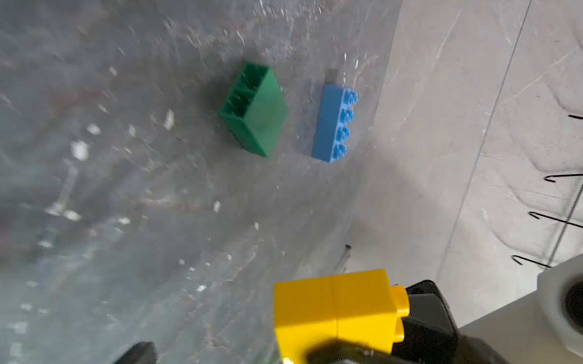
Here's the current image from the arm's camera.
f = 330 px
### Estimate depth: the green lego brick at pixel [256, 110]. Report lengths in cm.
16.3 cm

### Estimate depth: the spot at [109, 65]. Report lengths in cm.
10.6 cm

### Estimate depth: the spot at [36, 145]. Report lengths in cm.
9.4 cm

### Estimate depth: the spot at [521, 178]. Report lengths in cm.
51.0 cm

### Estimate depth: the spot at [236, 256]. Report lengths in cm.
22.3 cm

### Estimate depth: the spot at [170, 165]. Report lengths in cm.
14.2 cm

